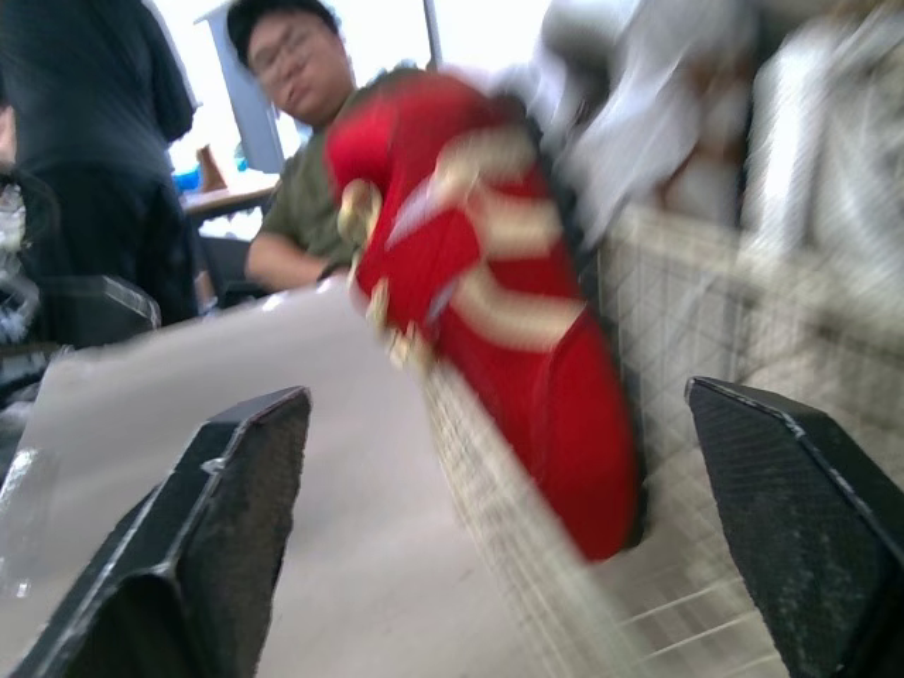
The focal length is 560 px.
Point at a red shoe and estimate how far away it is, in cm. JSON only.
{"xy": [462, 269], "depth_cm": 15.4}
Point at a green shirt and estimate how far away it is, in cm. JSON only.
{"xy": [302, 212], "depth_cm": 93.4}
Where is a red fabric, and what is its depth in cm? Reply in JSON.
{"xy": [554, 403], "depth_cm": 15.6}
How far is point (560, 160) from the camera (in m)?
0.167
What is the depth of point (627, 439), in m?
0.161
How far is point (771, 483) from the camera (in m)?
0.075
